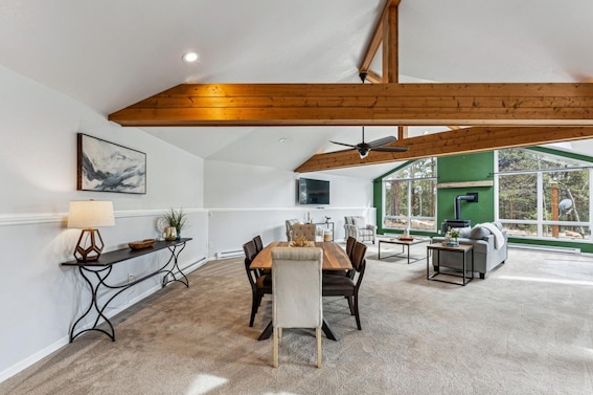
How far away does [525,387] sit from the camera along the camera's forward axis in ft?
6.25

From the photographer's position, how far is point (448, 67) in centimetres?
360

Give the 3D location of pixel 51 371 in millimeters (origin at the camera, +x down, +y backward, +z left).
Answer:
(1323, -2151, 1858)

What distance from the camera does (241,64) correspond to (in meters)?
3.21

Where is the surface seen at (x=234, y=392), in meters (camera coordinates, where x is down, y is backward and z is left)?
(1.33, -1.90, 0.42)

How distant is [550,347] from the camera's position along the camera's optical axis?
8.01ft

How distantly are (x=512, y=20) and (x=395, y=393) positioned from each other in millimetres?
3178

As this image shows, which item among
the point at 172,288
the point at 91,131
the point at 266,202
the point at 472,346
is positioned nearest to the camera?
the point at 472,346

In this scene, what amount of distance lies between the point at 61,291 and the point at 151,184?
6.11 feet

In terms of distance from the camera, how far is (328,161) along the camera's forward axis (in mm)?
8000

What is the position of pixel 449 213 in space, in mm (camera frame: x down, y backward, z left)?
(523, -9118, -4974)

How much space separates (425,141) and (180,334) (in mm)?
5751

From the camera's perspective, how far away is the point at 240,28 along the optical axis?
2613mm

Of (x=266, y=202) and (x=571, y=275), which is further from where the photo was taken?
(x=266, y=202)

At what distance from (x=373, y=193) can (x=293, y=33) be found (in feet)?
29.8

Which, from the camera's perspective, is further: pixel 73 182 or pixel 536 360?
pixel 73 182

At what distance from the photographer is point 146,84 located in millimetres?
2993

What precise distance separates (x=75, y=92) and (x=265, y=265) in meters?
2.37

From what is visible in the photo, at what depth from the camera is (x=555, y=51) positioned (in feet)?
8.77

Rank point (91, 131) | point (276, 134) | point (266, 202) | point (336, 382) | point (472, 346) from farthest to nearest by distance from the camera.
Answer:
point (266, 202) → point (276, 134) → point (91, 131) → point (472, 346) → point (336, 382)

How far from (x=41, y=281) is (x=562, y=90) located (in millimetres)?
5290

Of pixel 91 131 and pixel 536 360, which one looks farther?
pixel 91 131

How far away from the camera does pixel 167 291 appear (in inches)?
161
